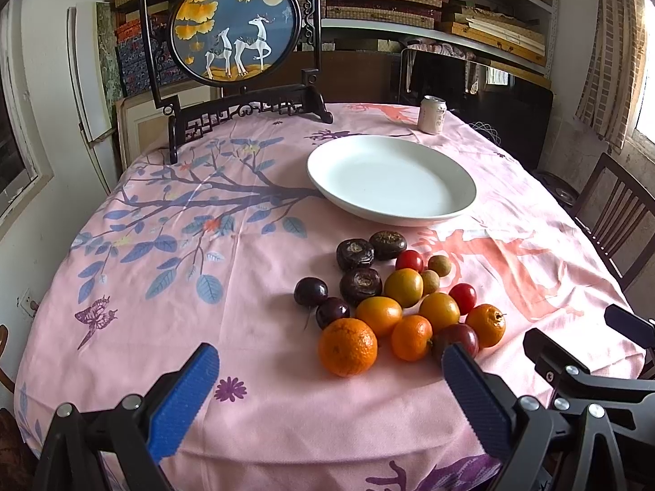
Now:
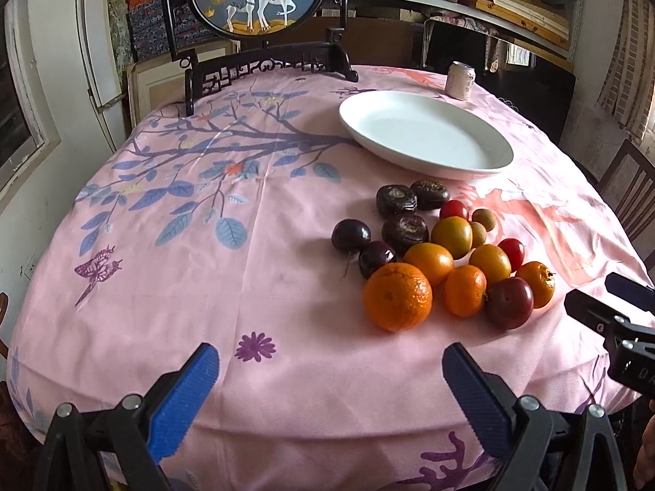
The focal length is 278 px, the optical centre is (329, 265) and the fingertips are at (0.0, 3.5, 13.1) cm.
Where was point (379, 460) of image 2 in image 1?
[330, 482]
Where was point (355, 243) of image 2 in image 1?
[313, 299]
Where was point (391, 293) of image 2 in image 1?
[338, 347]
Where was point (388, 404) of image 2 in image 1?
[334, 438]
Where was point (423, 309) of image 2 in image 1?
[366, 359]
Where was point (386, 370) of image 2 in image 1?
[335, 410]
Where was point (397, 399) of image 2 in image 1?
[341, 434]
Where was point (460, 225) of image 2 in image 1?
[410, 277]
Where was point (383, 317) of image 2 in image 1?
[333, 366]
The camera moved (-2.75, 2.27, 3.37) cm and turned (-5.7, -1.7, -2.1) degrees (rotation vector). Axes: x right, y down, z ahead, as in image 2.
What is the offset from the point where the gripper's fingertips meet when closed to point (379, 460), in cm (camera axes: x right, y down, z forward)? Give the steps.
Same point in image 1: (330, 482)
Lens distortion: too large to triangulate
Depth ~ 12.2 cm
Right of the camera ~ 2.7 cm
Down from the camera ~ 10.6 cm
Offset = (right, down, depth) - fingertips = (2.7, 10.6, 12.2) - (0.0, 3.5, 13.1) = (2.7, 7.1, -0.9) cm
Between the fingers? no
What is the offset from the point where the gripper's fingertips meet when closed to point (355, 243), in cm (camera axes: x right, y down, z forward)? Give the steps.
Same point in image 1: (313, 299)
Lens distortion: small
With the camera's turn undone = (313, 299) rotated by (5.7, 1.7, 2.1) degrees = (321, 271)
Shift in x = 321 - 355 = -34 px
Pixels from centre = 321 - 329 = -8 px
Depth = (focal length * move right - pixels from centre * move ahead) / shift = (278 * (-2.75) - (-8) * 3.37) / (-34) = (-764.5 - (-26.96)) / (-34) = -737.54 / (-34) = 21.7 cm
Right of the camera = (x - centre x) * depth / focal length = (355 - 329) * 21.7 / 278 = 2.0 cm
Down from the camera = (y - centre y) * depth / focal length = (243 - 265) * 21.7 / 278 = -1.7 cm
Offset = (right, down, depth) - fingertips = (2.0, -1.7, 21.7) - (0.0, 3.5, 13.1) = (2.0, -5.2, 8.6) cm
Between the fingers? no
